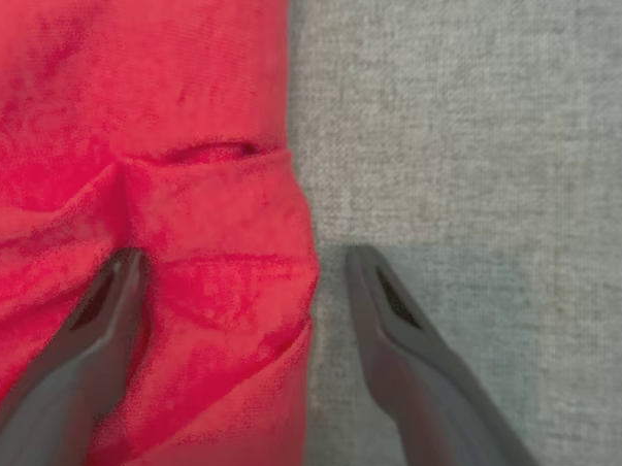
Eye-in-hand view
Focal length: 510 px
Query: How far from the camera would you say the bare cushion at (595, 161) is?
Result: 0.099 m
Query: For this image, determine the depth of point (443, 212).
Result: 0.101 m
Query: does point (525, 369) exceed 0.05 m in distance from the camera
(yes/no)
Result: yes
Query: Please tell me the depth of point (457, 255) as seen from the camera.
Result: 0.100 m
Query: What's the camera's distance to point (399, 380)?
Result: 0.080 m
